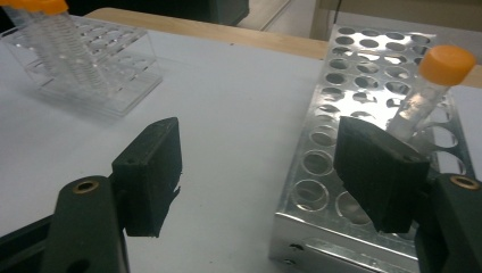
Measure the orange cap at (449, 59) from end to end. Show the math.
Physical size ≈ 2.2 cm
Endpoints: (435, 83), (458, 46)
Apparent size = √((458 - 435)² + (83 - 46)²) = 44 px
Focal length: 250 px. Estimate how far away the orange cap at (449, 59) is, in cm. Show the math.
Depth = focal length · physical size / apparent size = 250 · 2.2 / 44 = 12.5 cm
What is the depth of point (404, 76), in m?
0.207
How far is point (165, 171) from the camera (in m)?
0.083
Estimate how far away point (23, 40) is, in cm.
28.7
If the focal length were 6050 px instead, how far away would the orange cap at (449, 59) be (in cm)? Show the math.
Depth = focal length · physical size / apparent size = 6050 · 2.2 / 44 = 302.5 cm
